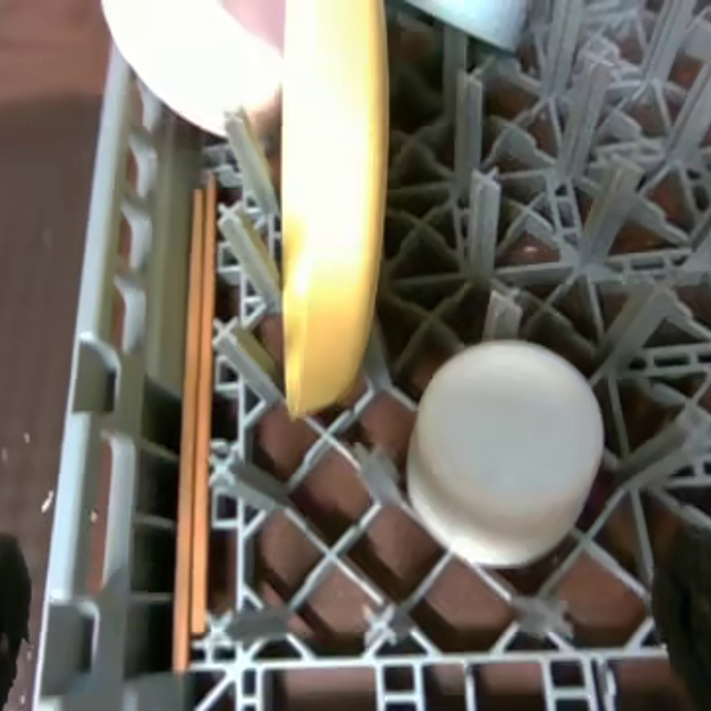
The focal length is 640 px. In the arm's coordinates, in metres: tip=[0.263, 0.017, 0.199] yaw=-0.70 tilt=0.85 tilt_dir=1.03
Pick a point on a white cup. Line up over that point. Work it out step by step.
White cup: at (508, 453)
Going straight down, the gripper lands at: (417, 615)
Error right in the picture ≈ 0.037 m
Error up in the picture ≈ 0.045 m
Picture right, in the arm's axes = (cos(yaw), sin(yaw)) = (cos(-0.70), sin(-0.70)) = (0.765, -0.644)
Picture up, in the arm's axes = (-sin(yaw), cos(yaw)) = (0.644, 0.765)
Move = error right × picture right + error up × picture up = 0.037 × (0.765, -0.644) + 0.045 × (0.644, 0.765) = (0.057, 0.011) m
Goal = tip + move = (0.263, 0.017) + (0.057, 0.011) = (0.320, 0.028) m
Distance to move = √(0.057² + 0.011²) = 0.058 m
Lined up to begin with (within 0.02 m)? 0.058 ≥ 0.02, so no
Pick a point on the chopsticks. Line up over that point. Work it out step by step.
Chopsticks: at (192, 435)
Going straight down, the gripper lands at: (417, 615)
Error right in the picture ≈ -0.102 m
Error up in the picture ≈ 0.079 m
Picture right, in the arm's axes = (cos(yaw), sin(yaw)) = (cos(-0.70), sin(-0.70)) = (0.765, -0.644)
Picture up, in the arm's axes = (-sin(yaw), cos(yaw)) = (0.644, 0.765)
Move = error right × picture right + error up × picture up = -0.102 × (0.765, -0.644) + 0.079 × (0.644, 0.765) = (-0.027, 0.126) m
Goal = tip + move = (0.263, 0.017) + (-0.027, 0.126) = (0.236, 0.143) m
Distance to move = √((-0.027)² + 0.126²) = 0.129 m
Lined up to begin with (within 0.02 m)? 0.129 ≥ 0.02, so no
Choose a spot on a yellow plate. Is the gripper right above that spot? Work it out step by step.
Yellow plate: at (332, 198)
Going straight down, the gripper lands at: (417, 615)
Error right in the picture ≈ -0.009 m
Error up in the picture ≈ 0.104 m
Picture right, in the arm's axes = (cos(yaw), sin(yaw)) = (cos(-0.70), sin(-0.70)) = (0.765, -0.644)
Picture up, in the arm's axes = (-sin(yaw), cos(yaw)) = (0.644, 0.765)
Move = error right × picture right + error up × picture up = -0.009 × (0.765, -0.644) + 0.104 × (0.644, 0.765) = (0.060, 0.085) m
Goal = tip + move = (0.263, 0.017) + (0.060, 0.085) = (0.323, 0.102) m
Distance to move = √(0.060² + 0.085²) = 0.104 m
Lined up (within 0.02 m)? 0.104 ≥ 0.02, so no
